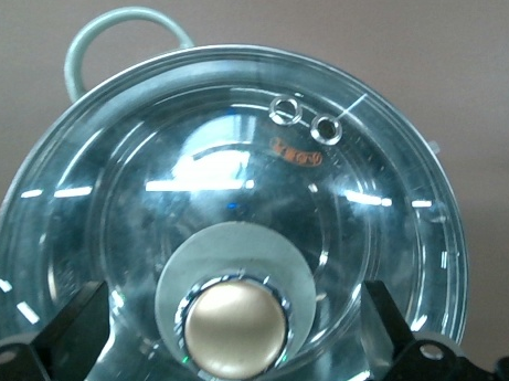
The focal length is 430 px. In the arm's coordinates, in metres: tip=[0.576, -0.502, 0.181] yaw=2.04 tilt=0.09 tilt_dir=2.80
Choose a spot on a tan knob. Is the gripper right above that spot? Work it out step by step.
Tan knob: at (234, 331)
Spot straight below the gripper: (236, 290)
Offset right in the image: about -0.001 m
Offset up in the image: about -0.014 m
Image right, in the arm's axes = (cos(yaw), sin(yaw)) = (cos(2.04), sin(2.04)) = (-0.452, 0.892)
Image up, in the arm's axes = (-sin(yaw), cos(yaw)) = (-0.892, -0.452)
Move = offset right * image right + offset up * image up = -0.001 * (-0.452, 0.892) + (-0.014) * (-0.892, -0.452) = (0.013, 0.005) m
Target = tip + move = (0.576, -0.502) + (0.013, 0.005) = (0.589, -0.497) m
Distance to move = sqrt(0.013^2 + 0.005^2) = 0.014 m
Lined up (within 0.02 m)? 0.014 < 0.02, so yes
